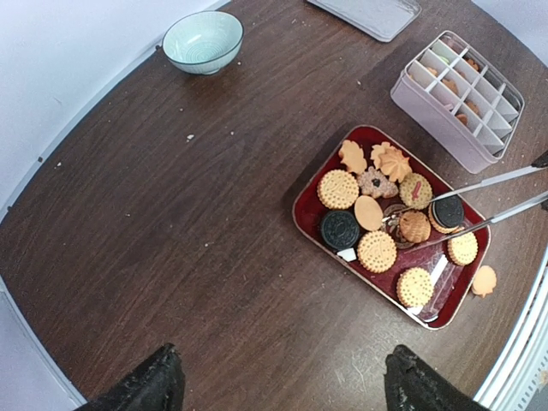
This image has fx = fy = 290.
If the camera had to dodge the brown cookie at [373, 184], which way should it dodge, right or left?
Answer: left
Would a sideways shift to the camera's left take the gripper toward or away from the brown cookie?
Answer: away from
